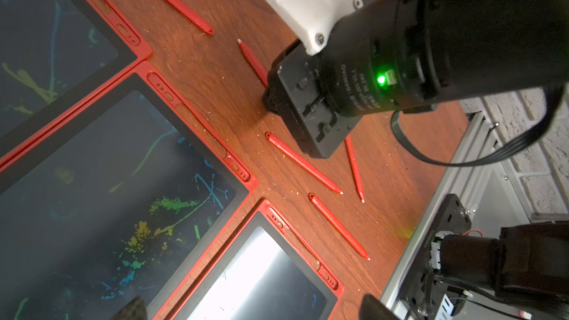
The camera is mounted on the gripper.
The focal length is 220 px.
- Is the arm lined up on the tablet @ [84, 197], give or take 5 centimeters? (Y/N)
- N
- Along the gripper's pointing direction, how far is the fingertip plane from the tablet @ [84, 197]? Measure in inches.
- approx. 2.9 inches
